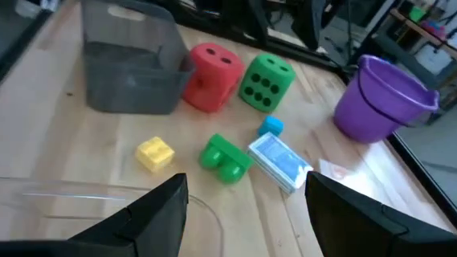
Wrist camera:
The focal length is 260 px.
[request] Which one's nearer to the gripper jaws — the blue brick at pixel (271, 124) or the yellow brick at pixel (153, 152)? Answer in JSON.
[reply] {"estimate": "yellow brick"}
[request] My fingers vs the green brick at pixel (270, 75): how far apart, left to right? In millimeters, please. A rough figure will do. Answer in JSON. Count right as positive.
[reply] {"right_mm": 63}
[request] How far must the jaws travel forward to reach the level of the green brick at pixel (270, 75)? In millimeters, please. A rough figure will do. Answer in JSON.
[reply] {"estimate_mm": 362}
